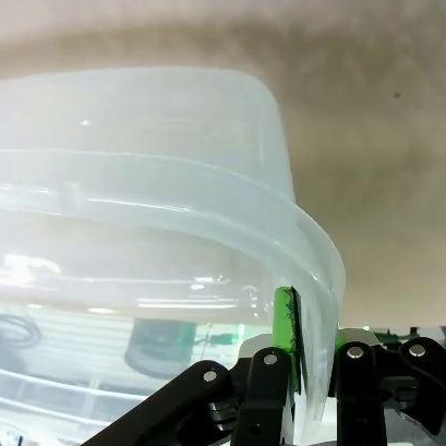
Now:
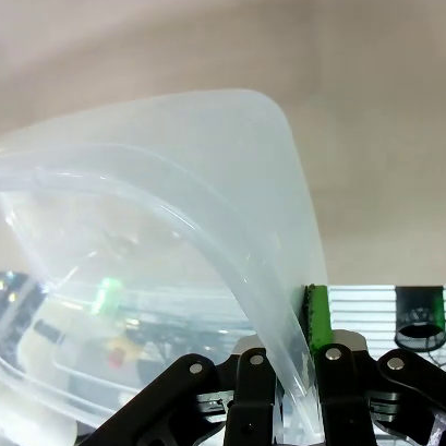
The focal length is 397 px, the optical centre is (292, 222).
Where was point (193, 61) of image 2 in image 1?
out of view
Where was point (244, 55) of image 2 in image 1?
out of view
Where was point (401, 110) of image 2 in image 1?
out of view
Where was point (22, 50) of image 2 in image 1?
out of view
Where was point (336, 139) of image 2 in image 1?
out of view
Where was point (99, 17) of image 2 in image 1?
out of view
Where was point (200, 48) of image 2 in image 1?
out of view
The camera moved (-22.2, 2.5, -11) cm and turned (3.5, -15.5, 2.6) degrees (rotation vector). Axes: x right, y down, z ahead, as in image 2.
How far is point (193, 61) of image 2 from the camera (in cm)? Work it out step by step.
Match in image 1: out of view, so can't triangulate
Depth by eye ≈ 29.0 cm
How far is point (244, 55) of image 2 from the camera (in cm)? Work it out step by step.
Match in image 1: out of view, so can't triangulate
Depth by eye ≈ 28.2 cm
